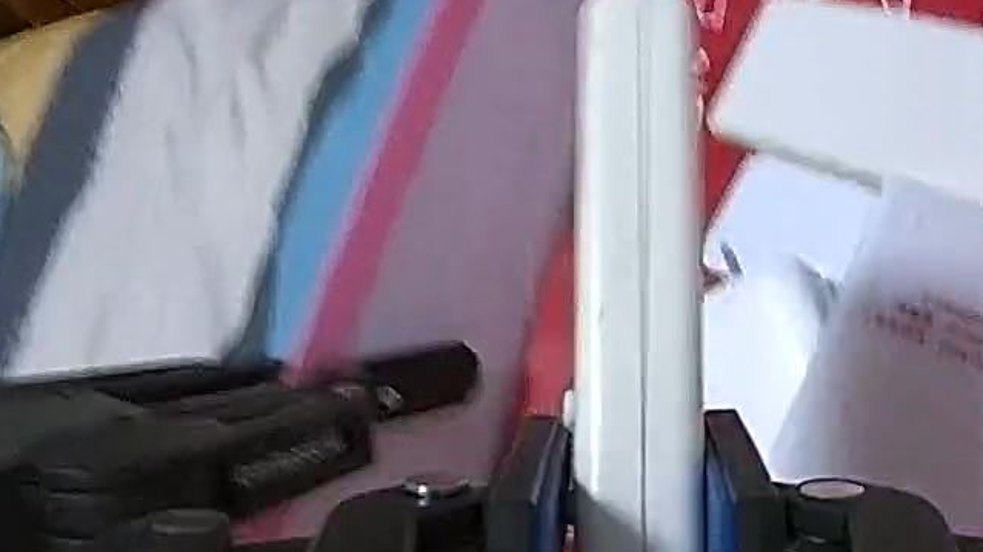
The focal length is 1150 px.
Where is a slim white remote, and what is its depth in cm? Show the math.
Pixel: (637, 292)
Endpoints: (572, 377), (701, 376)
Apparent size = √((701 - 572)² + (377 - 376)²) = 129 px
True size ≈ 1.5 cm
Depth = focal length · true size / apparent size = 1150 · 1.5 / 129 = 13.4 cm
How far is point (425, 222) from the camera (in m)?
0.34
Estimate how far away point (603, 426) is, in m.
0.13
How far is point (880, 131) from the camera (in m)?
0.30
